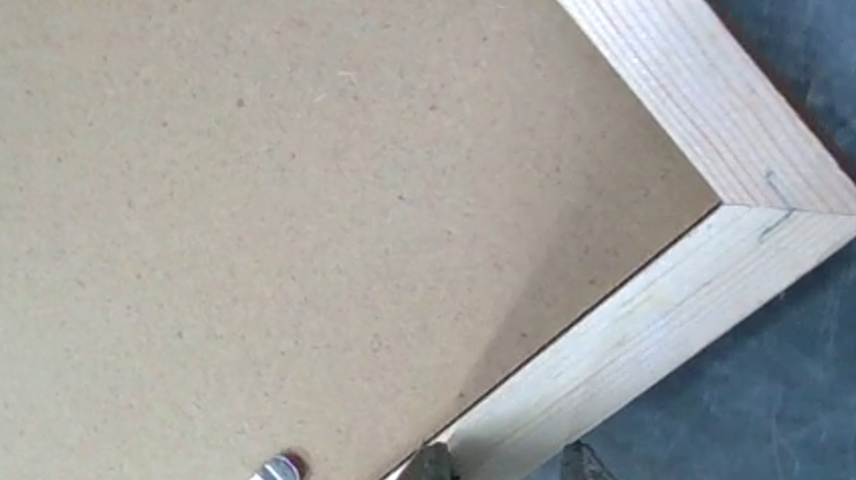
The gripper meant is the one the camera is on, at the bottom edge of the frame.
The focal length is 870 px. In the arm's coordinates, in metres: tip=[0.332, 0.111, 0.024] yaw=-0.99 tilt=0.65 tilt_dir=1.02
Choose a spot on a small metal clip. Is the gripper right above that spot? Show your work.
Small metal clip: pixel (279, 476)
Spot straight below the gripper: (526, 440)
Error right in the picture: about -0.057 m
Error up in the picture: about -0.018 m
Picture right, in the arm's axes = (cos(yaw), sin(yaw)) = (cos(-0.99), sin(-0.99)) = (0.549, -0.836)
Picture up, in the arm's axes = (-sin(yaw), cos(yaw)) = (0.836, 0.549)
Move = error right * picture right + error up * picture up = -0.057 * (0.549, -0.836) + (-0.018) * (0.836, 0.549) = (-0.046, 0.038) m
Goal = tip + move = (0.332, 0.111) + (-0.046, 0.038) = (0.286, 0.149) m
Length of the move = sqrt((-0.046)^2 + 0.038^2) = 0.060 m
Lined up (within 0.02 m)? 0.060 >= 0.02, so no
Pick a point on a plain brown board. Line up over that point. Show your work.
Plain brown board: pixel (172, 166)
Spot straight below the gripper: (526, 440)
Error right in the picture: about -0.075 m
Error up in the picture: about 0.047 m
Picture right, in the arm's axes = (cos(yaw), sin(yaw)) = (cos(-0.99), sin(-0.99)) = (0.549, -0.836)
Picture up, in the arm's axes = (-sin(yaw), cos(yaw)) = (0.836, 0.549)
Move = error right * picture right + error up * picture up = -0.075 * (0.549, -0.836) + 0.047 * (0.836, 0.549) = (-0.002, 0.089) m
Goal = tip + move = (0.332, 0.111) + (-0.002, 0.089) = (0.330, 0.200) m
Length of the move = sqrt((-0.002)^2 + 0.089^2) = 0.089 m
Lined up already (within 0.02 m)? 0.089 >= 0.02, so no
